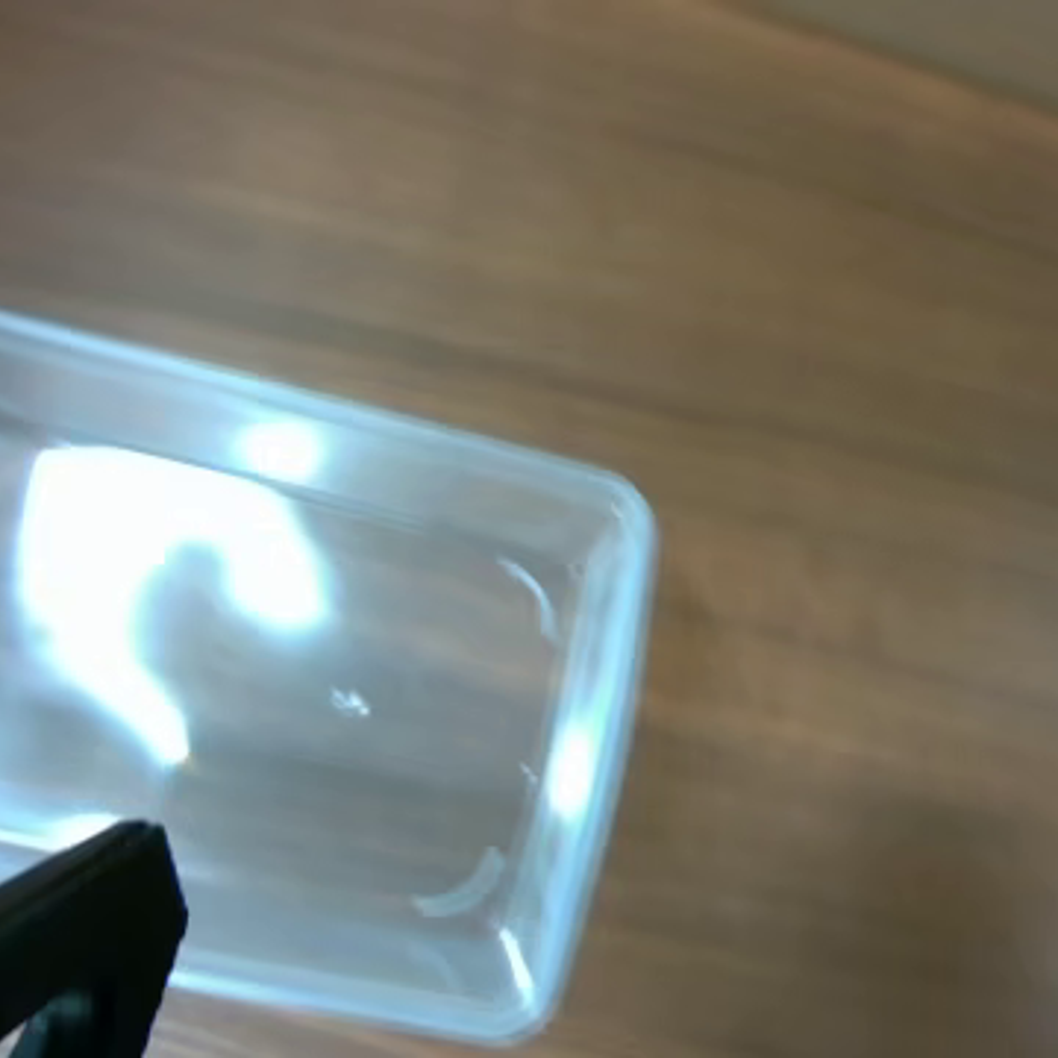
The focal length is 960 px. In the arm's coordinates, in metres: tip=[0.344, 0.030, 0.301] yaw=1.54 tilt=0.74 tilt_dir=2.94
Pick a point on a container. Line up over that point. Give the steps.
Container: pixel (116, 583)
Where the gripper would land: (514, 810)
Gap right in the image ≈ -0.167 m
Gap up in the image ≈ 0.089 m
Image right, in the arm's axes = (cos(yaw), sin(yaw)) = (cos(1.54), sin(1.54)) = (0.031, 1.000)
Image up, in the arm's axes = (-sin(yaw), cos(yaw)) = (-1.000, 0.031)
Move = gap right * image right + gap up * image up = -0.167 * (0.031, 1.000) + 0.089 * (-1.000, 0.031) = (-0.094, -0.164) m
Goal = tip + move = (0.344, 0.030) + (-0.094, -0.164) = (0.250, -0.134) m
Length of the move = sqrt((-0.094)^2 + (-0.164)^2) = 0.189 m
Lined up before moving (within 0.02 m)? 0.189 >= 0.02, so no
